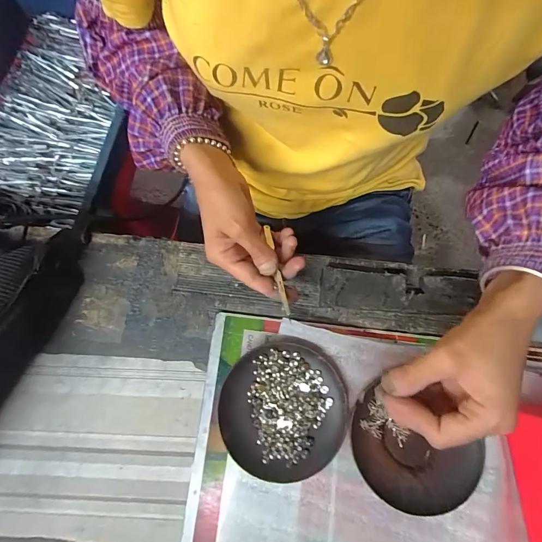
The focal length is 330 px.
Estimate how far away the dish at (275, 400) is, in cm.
31.0
